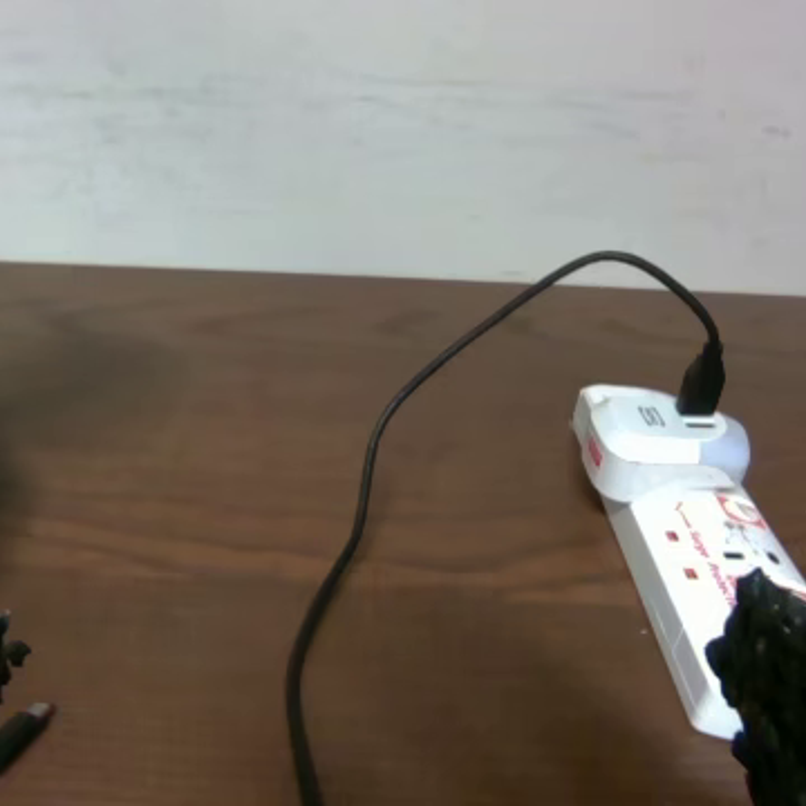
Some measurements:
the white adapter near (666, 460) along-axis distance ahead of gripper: 22.4cm
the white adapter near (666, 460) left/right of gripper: right
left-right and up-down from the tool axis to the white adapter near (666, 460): right by 14.9cm; down by 9.4cm
